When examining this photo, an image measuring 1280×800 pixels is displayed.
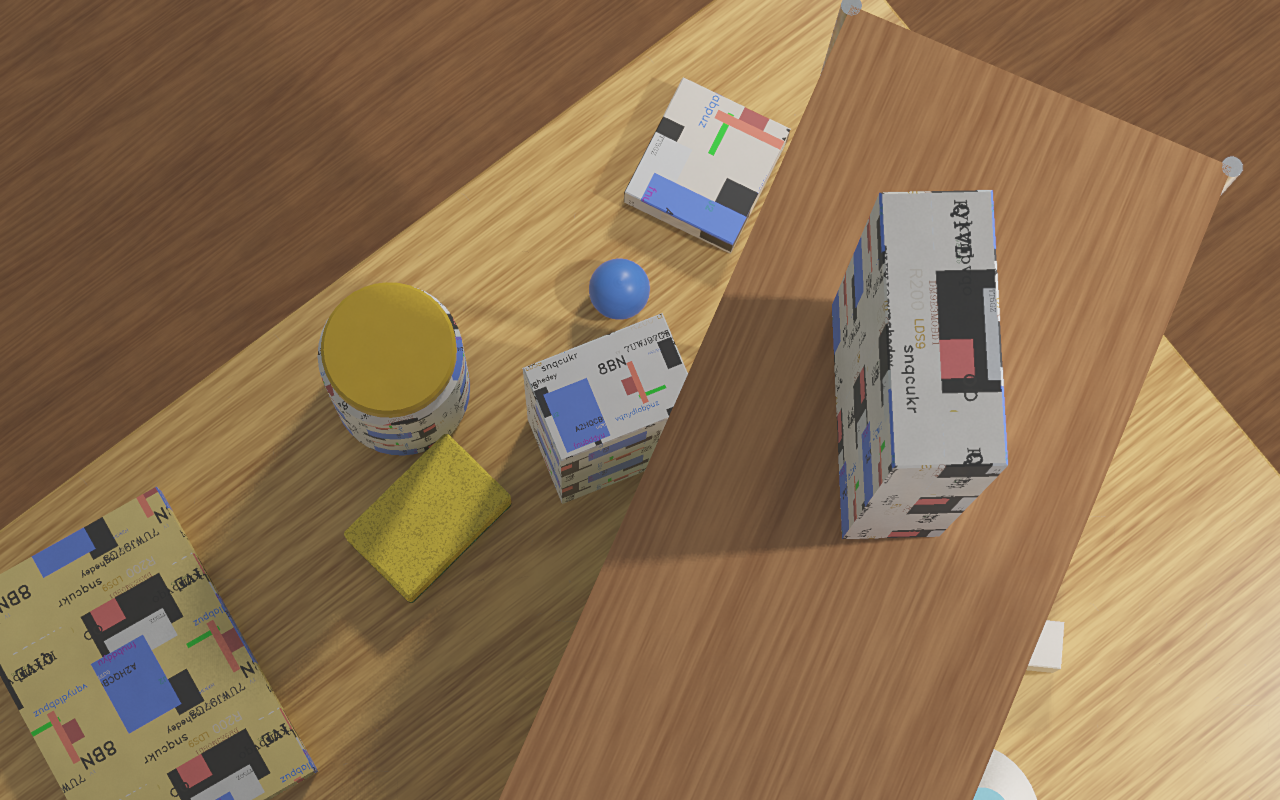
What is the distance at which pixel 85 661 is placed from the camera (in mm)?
1688

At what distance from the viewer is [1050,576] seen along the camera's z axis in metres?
1.022

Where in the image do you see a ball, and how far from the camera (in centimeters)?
(619, 289), 172.2 centimeters

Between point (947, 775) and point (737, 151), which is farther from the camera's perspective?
point (737, 151)

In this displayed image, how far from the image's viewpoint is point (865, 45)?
1.060 metres

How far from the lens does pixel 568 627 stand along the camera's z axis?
5.643 feet

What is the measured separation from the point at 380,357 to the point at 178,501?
8.04 inches

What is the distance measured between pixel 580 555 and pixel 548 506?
0.125 feet

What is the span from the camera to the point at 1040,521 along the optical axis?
102.6 cm

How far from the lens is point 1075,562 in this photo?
1735mm

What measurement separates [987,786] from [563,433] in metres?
0.329

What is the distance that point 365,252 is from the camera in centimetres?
273.3

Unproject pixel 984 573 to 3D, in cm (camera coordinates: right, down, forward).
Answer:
(13.1, 6.6, 102.1)

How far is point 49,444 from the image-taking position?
8.821ft

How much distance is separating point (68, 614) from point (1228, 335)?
143.4cm

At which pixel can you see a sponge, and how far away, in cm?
(428,518), 170.1 cm

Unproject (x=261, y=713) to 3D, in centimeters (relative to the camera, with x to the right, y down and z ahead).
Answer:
(-23.8, 19.7, 168.5)

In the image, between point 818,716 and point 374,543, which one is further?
point 374,543

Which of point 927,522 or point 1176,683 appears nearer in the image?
point 927,522
